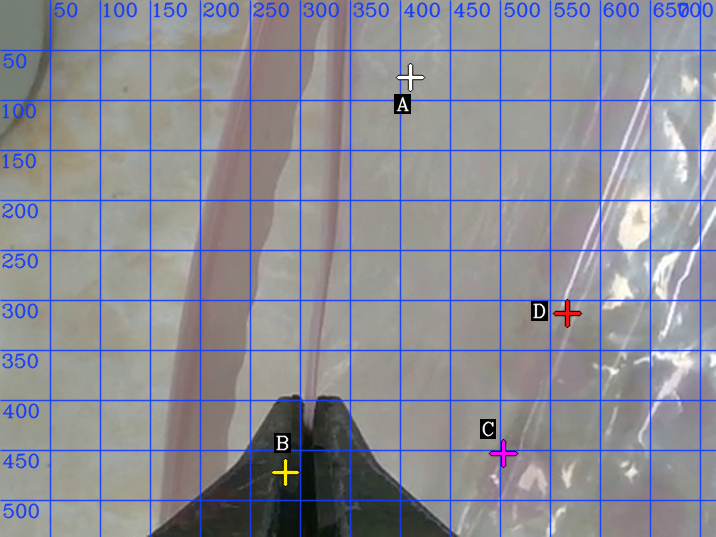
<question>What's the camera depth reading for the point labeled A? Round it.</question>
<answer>0.30m</answer>
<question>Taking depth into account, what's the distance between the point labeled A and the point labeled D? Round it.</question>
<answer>0.10m</answer>
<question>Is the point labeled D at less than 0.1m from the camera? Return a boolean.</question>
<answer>false</answer>
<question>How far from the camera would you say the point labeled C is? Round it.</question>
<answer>0.28m</answer>
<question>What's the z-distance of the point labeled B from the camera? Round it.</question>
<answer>0.10m</answer>
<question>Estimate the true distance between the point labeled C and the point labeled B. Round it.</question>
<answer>0.19m</answer>
